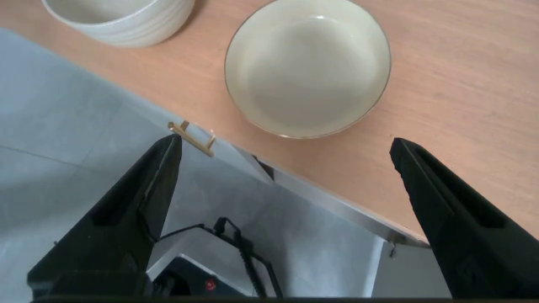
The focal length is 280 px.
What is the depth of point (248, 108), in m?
0.259
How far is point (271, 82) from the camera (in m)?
0.279
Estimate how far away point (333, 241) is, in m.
0.973
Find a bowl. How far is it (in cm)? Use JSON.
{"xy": [307, 60], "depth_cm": 27.8}
